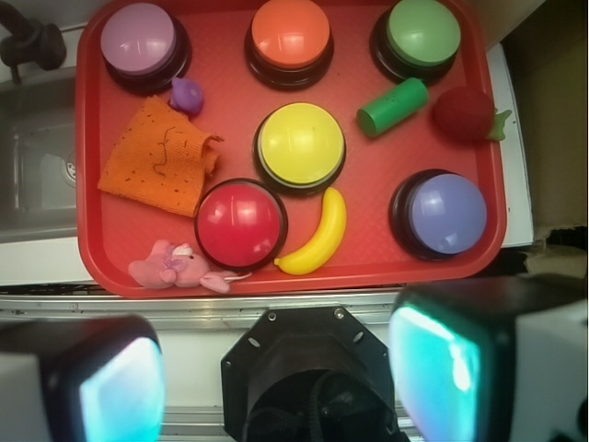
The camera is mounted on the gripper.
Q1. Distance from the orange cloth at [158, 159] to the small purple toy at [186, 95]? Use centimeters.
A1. They're about 6.8 cm apart.

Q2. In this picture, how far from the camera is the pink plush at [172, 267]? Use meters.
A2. Looks like 0.264 m.

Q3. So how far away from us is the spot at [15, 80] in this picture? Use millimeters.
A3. The camera is 295 mm from the spot at [15, 80].

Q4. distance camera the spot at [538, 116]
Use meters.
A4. 0.298 m or so.

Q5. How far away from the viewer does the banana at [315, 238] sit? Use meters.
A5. I'd say 0.282 m.

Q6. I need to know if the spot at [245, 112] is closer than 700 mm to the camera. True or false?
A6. true

